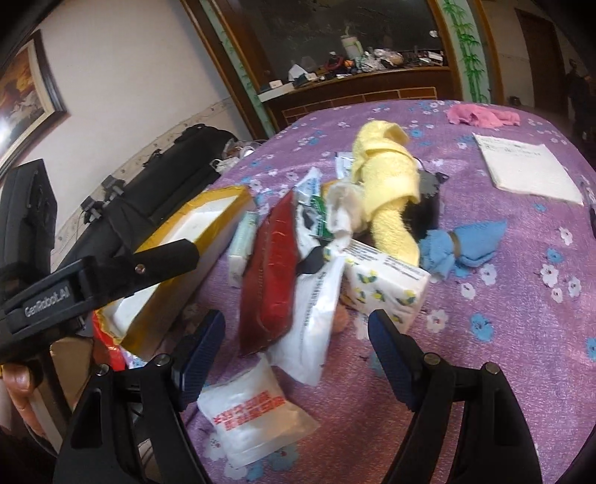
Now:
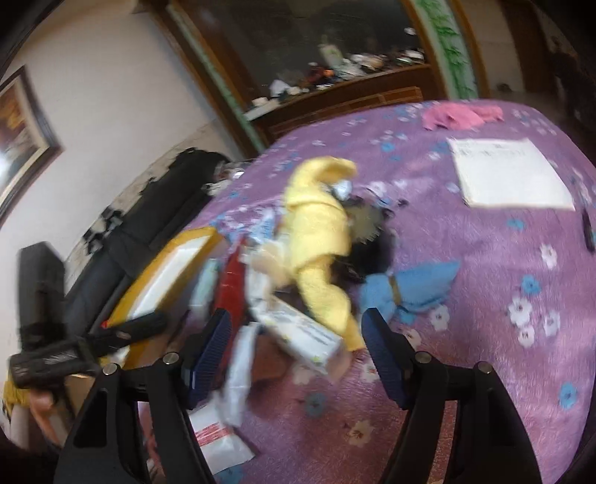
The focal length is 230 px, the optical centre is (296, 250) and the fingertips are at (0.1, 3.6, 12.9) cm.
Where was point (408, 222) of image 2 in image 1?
[449, 195]
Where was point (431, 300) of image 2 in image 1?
[485, 255]
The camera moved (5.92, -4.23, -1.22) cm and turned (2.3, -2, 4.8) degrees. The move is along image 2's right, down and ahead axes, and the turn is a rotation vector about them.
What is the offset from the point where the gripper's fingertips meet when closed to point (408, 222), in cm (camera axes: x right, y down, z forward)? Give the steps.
Same point in image 1: (449, 195)
Lens distortion: too large to triangulate
Depth by eye ~ 23.9 cm
Right of the camera ~ 12.7 cm
Down from the camera ~ -3.2 cm
From the fingertips = (right, down, depth) - fingertips = (12.7, -3.2, 23.9) - (0.1, 3.6, 12.9) = (12.6, -6.8, 11.0) cm
Between the fingers? no
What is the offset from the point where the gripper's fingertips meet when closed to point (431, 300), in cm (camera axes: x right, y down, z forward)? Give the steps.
Same point in image 1: (485, 255)
Lens distortion: too large to triangulate
Depth by eye ~ 15.5 cm
Right of the camera ~ 10.5 cm
Down from the camera ~ 3.9 cm
From the fingertips = (right, down, depth) - fingertips = (10.5, 3.9, 15.5) - (0.1, 3.6, 12.9) = (10.4, 0.3, 2.6) cm
Between the fingers? no
